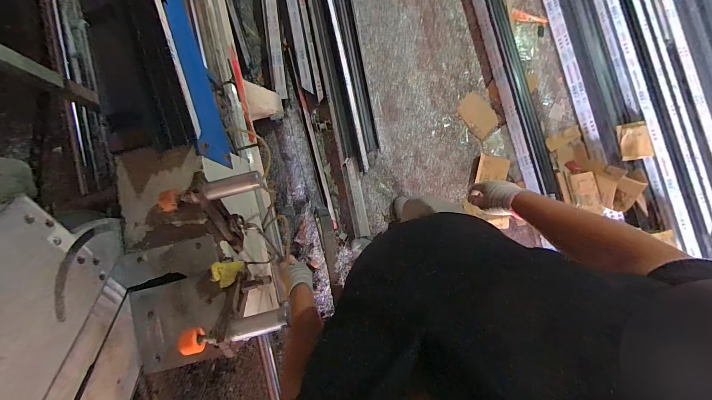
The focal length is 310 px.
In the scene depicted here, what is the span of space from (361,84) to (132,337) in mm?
1367

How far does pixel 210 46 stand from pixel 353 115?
2.214ft

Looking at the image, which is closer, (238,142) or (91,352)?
(91,352)

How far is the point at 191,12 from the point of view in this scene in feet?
3.349

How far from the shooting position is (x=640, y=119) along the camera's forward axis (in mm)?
1483

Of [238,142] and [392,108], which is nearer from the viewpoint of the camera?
[238,142]

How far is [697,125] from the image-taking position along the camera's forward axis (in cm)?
147.8

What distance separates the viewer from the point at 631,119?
148.8 cm

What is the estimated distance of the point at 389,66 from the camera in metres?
1.606

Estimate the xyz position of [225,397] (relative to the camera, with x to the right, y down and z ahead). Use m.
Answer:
(-0.454, 0.685, 1.069)

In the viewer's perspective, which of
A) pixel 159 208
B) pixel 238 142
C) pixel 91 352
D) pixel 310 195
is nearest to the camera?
pixel 91 352

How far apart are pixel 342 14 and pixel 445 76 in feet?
2.038

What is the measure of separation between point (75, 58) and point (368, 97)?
45.70 inches

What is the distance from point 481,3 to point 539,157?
32.14 inches

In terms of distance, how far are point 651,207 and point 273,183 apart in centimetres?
184.9

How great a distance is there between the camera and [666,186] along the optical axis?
1.487 meters

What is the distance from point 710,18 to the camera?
1.522 meters

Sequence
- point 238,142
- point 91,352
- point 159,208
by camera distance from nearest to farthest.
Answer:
point 91,352, point 159,208, point 238,142

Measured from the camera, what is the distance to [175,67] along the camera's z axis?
623mm

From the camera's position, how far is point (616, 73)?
1533 mm

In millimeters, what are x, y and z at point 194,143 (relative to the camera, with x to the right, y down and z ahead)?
(-329, -116, 624)

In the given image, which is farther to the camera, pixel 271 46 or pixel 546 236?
pixel 271 46

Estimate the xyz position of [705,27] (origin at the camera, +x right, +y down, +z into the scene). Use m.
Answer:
(1.723, -0.850, 1.518)
